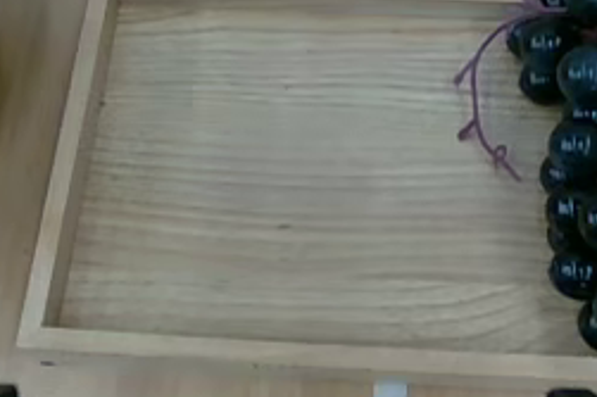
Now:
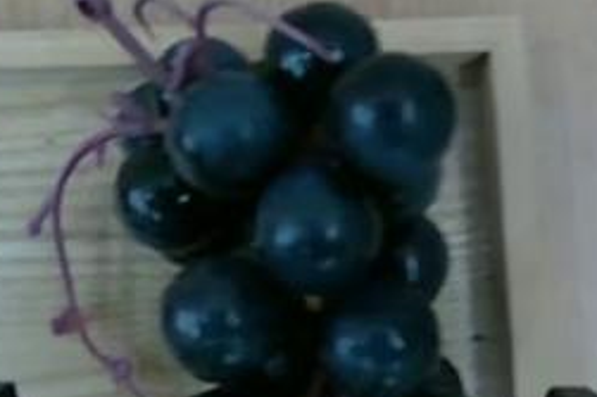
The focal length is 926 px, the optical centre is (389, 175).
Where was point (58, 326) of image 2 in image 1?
[462, 135]
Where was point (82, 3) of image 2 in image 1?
out of view
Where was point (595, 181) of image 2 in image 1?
out of view
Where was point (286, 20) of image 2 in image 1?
out of view
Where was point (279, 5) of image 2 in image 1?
hidden
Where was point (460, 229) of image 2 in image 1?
out of view
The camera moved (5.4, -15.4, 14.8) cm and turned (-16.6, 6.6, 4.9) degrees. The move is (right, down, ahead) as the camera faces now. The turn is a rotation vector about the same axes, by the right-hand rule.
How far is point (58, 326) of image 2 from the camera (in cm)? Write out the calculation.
In image 1: (462, 135)
Lens distortion: small
With the camera's turn undone = (462, 135) rotated by (16.6, -6.6, -4.9) degrees = (340, -147)
Parallax in y = -147 - 326 = -473 px
Pixels from centre = -147 - 175 = -322 px
Depth = (focal length * move down - pixels from centre * move ahead) / parallax = (926 * (-15.4) - (-322) * 14.8) / (-473) = (-14260.4 - (-4765.6)) / (-473) = -9494.8 / (-473) = 20.1 cm
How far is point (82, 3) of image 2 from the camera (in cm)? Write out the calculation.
In image 1: out of view, so can't triangulate
Estimated depth ≈ 16.2 cm
